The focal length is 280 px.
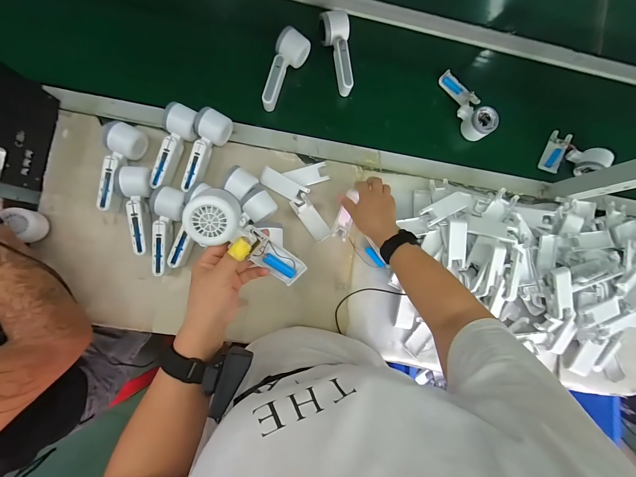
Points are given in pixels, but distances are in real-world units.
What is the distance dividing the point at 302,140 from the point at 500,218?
0.440 m

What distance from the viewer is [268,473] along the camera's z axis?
0.655ft

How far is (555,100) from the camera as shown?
65.1 cm

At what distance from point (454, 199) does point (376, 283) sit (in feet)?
0.788

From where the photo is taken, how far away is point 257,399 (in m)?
0.257

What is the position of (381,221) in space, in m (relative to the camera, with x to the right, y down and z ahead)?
(0.115, -0.031, 0.514)

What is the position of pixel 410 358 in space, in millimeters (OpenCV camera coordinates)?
(192, 250, 588)

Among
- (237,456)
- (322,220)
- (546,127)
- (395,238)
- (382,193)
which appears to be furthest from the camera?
(546,127)

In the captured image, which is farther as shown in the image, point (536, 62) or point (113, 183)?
point (536, 62)

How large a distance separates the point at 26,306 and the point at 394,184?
0.661 m

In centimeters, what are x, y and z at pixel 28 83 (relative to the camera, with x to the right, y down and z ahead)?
(-49.4, -26.4, 48.4)

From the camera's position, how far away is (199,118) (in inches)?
20.95

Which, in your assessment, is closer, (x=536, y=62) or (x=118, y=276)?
(x=118, y=276)

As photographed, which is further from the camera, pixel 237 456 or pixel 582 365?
pixel 582 365

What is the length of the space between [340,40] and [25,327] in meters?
0.730

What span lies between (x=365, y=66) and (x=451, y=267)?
498 mm

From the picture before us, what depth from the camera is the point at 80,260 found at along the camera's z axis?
534 millimetres

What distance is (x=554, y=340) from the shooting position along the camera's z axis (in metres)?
0.586

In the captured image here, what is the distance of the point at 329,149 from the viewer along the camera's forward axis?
0.616 metres

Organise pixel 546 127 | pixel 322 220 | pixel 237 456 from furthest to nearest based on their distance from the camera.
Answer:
pixel 546 127 → pixel 322 220 → pixel 237 456

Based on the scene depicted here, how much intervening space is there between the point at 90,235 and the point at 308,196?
1.403 feet

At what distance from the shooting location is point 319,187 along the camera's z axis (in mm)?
602

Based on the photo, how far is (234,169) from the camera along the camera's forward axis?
1.799 feet
